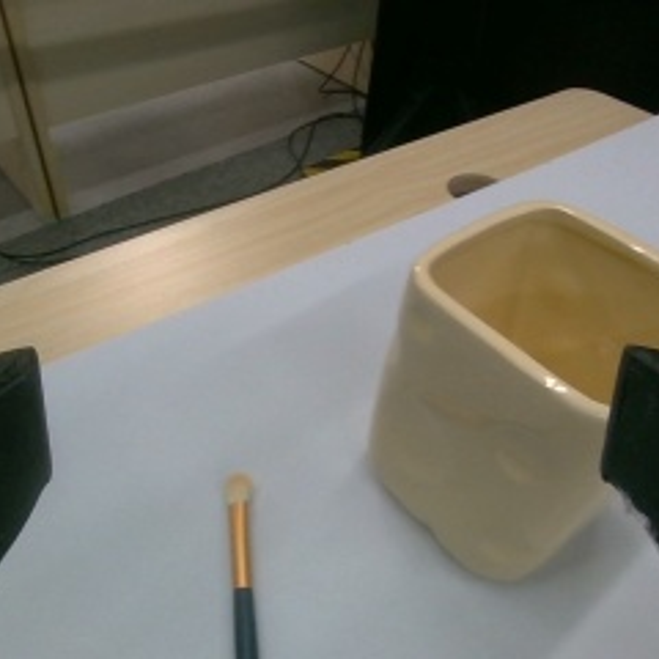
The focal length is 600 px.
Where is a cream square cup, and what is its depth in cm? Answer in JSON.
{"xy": [539, 289], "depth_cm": 23.7}
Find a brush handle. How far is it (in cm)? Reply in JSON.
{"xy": [245, 602], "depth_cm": 21.7}
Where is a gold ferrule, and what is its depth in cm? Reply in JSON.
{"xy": [237, 512], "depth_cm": 24.1}
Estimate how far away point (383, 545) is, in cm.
23.8
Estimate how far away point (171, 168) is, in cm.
166.2
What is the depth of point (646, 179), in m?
0.44
